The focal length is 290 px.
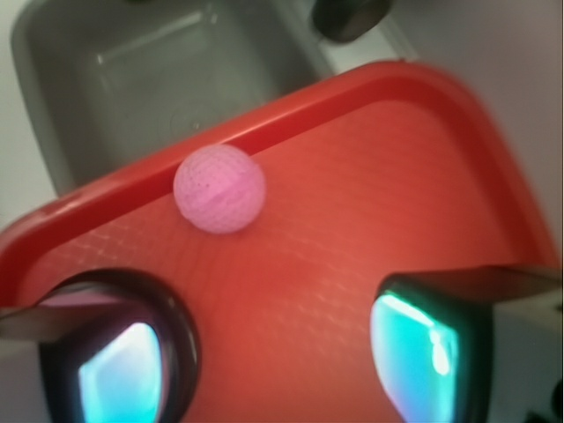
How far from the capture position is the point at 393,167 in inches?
6.70

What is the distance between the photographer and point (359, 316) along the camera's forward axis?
0.509ft

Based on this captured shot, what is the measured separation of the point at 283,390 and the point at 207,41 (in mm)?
216

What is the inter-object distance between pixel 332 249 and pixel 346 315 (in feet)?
0.117

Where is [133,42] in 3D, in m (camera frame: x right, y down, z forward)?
(-0.090, -0.116, 0.186)

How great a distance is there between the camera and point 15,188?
0.535ft

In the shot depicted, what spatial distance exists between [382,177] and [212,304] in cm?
11.9

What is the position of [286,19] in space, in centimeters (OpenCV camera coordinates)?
(1.3, -13.5, 19.3)

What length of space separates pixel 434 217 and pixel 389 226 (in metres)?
0.029

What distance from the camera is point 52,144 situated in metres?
0.165

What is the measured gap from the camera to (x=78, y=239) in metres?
0.152

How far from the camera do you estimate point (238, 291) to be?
6.02 inches

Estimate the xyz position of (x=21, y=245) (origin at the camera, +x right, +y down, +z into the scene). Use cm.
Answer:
(-12.6, 1.5, 14.0)

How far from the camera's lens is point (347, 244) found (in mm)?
161

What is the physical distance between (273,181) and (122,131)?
0.099 m

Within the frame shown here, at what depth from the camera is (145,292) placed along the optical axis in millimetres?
130

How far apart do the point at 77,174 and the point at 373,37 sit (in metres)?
0.211

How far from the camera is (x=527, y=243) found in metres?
0.156
